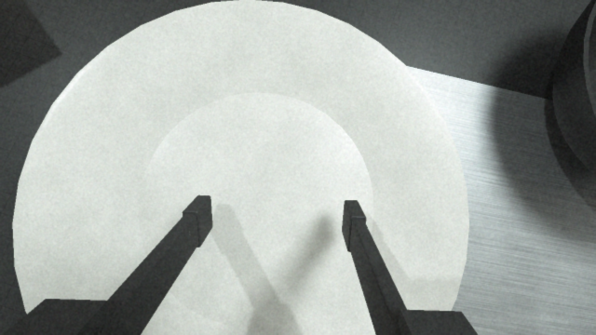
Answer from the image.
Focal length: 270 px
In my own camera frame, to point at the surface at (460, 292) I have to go down.
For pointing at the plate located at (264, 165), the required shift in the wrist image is up.
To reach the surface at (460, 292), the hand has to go right.
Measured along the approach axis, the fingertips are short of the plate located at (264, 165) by 2.4 cm.
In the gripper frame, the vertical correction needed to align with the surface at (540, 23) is 11.4 cm up.
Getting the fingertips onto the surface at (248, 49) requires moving 2.0 cm left, 8.9 cm up and 4.4 cm forward.
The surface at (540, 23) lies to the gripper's right.
